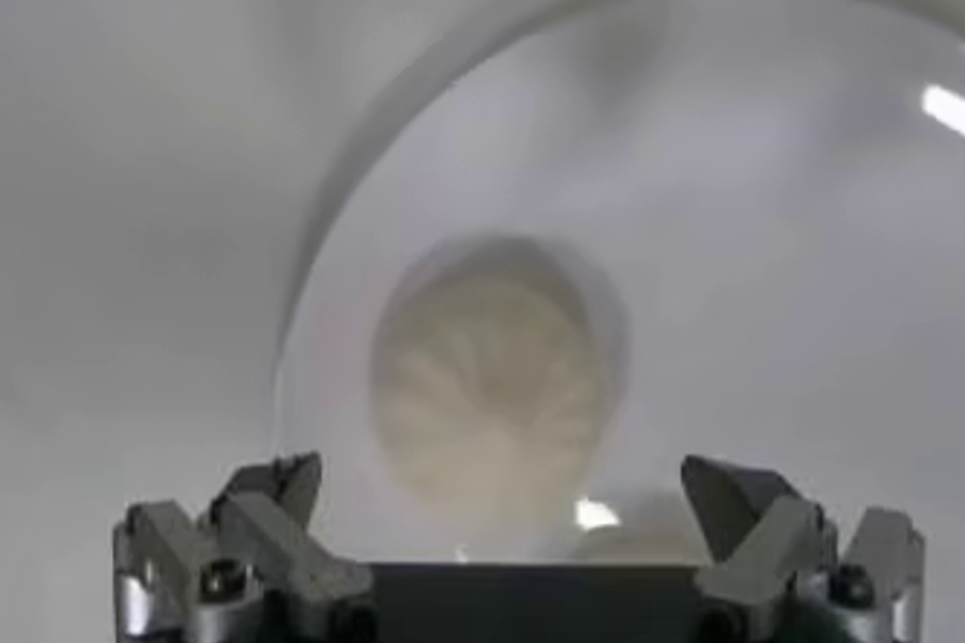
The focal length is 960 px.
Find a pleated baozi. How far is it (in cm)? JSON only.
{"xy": [494, 377], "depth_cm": 33.6}
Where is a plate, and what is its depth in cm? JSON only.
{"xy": [882, 262], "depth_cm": 33.6}
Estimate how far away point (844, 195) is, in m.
0.335
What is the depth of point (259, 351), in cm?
34.0
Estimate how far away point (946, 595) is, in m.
0.337
